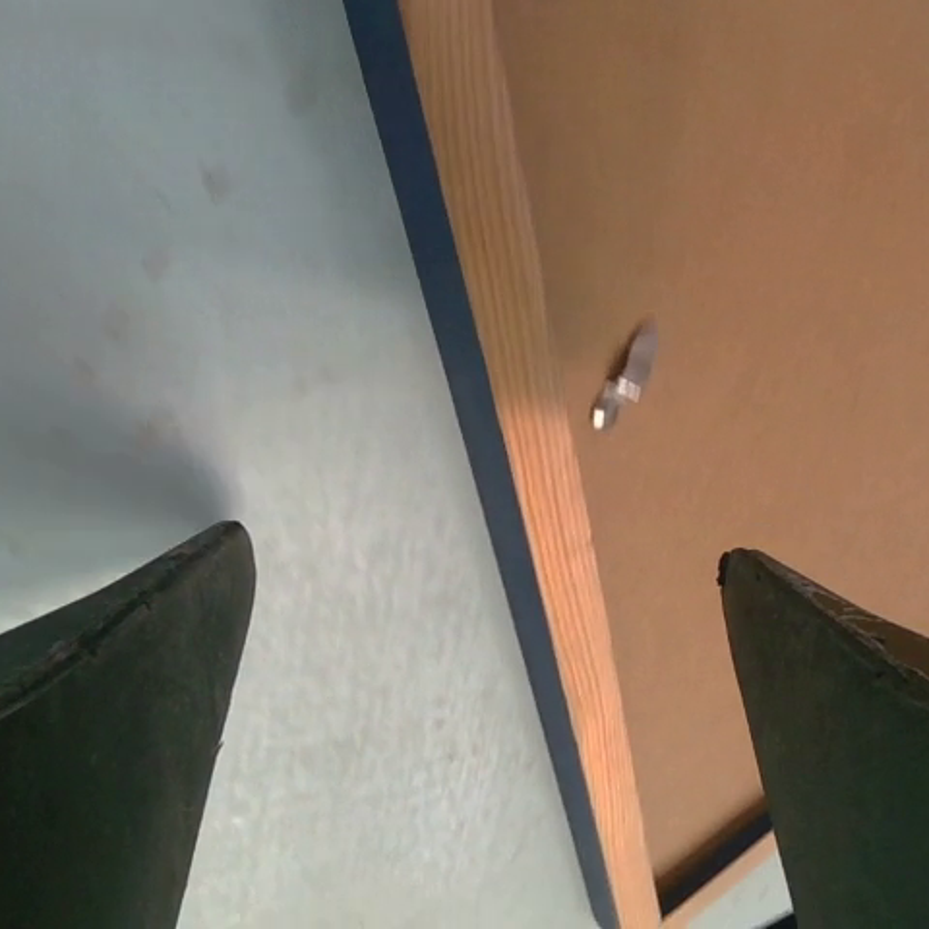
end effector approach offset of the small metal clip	4.6 cm
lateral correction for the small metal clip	right: 3.0 cm
